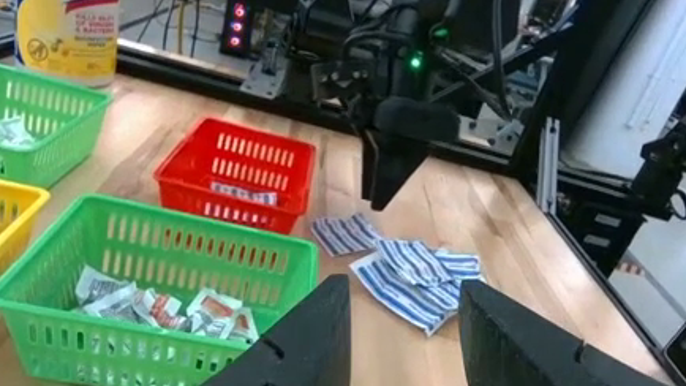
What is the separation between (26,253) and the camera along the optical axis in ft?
0.849

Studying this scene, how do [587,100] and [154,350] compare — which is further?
[587,100]

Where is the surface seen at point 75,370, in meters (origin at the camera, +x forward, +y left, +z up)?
(0.256, 0.133, -0.089)

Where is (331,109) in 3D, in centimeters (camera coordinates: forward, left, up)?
(73.9, 1.6, 11.8)

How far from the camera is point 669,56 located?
2853 millimetres

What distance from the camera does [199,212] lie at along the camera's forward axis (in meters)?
0.383

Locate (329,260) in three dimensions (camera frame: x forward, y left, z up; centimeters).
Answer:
(45.2, 1.1, -5.9)

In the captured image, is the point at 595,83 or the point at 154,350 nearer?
the point at 154,350

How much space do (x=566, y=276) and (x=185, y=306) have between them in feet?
1.282

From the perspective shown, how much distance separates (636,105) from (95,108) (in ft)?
10.804

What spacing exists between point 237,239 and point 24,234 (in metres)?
0.120

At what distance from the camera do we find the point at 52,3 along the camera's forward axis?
55.3 cm

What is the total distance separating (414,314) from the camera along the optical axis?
402mm

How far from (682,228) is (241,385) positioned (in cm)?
332.0

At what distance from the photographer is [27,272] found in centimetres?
25.7

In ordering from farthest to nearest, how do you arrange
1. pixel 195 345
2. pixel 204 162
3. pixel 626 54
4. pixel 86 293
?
1. pixel 626 54
2. pixel 204 162
3. pixel 86 293
4. pixel 195 345

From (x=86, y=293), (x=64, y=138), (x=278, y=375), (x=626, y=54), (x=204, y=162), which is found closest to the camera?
(x=278, y=375)

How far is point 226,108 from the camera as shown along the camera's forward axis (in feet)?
2.282

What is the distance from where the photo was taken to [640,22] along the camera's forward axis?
299.8cm

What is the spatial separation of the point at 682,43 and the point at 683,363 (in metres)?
3.066

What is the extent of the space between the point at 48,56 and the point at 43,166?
24.4 centimetres

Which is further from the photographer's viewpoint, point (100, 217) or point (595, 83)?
point (595, 83)

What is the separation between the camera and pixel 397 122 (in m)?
0.398
